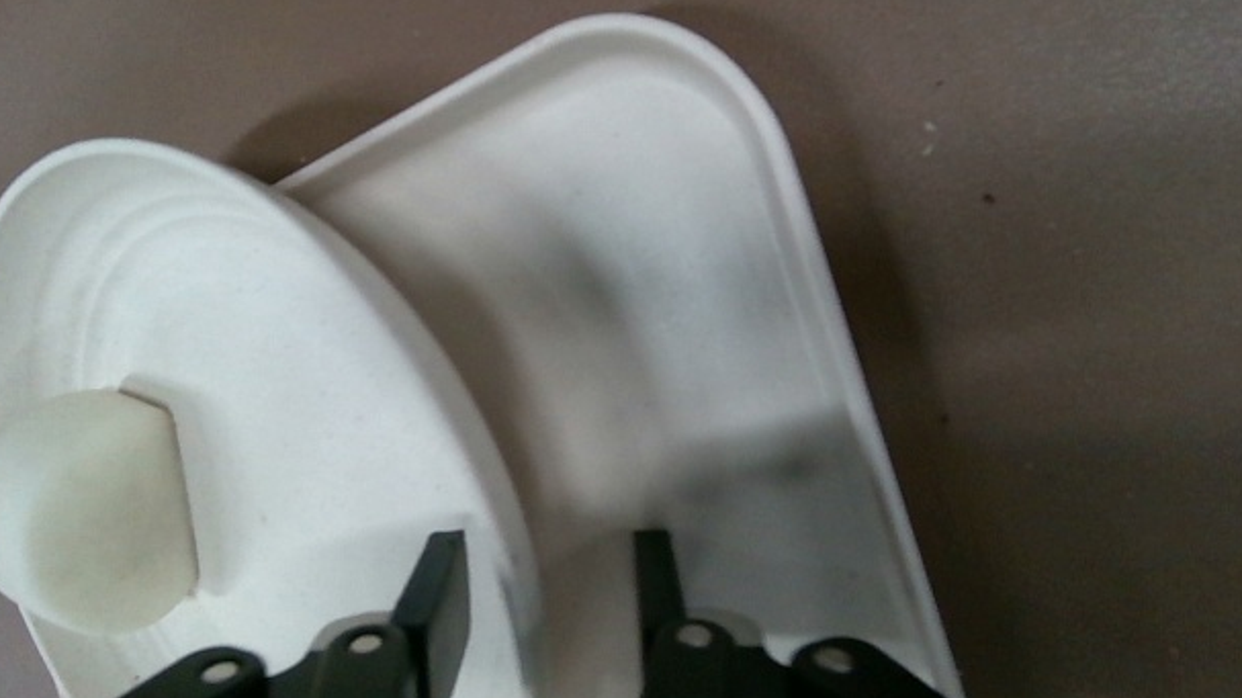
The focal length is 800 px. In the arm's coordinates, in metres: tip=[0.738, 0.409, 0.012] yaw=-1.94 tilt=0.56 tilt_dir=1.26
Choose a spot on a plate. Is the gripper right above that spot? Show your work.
Plate: pixel (142, 271)
Where the gripper would land: (561, 563)
Error right in the image ≈ -0.115 m
Error up in the image ≈ 0.058 m
Image right, in the arm's axes = (cos(yaw), sin(yaw)) = (cos(-1.94), sin(-1.94)) = (-0.361, -0.933)
Image up, in the arm's axes = (-sin(yaw), cos(yaw)) = (0.933, -0.361)
Move = error right · image right + error up · image up = -0.115 · (-0.361, -0.933) + 0.058 · (0.933, -0.361) = (0.096, 0.086) m
Goal = tip + move = (0.738, 0.409) + (0.096, 0.086) = (0.834, 0.495) m
Distance to move = √(0.096² + 0.086²) = 0.129 m
Lined up (within 0.02 m)? 0.129 ≥ 0.02, so no
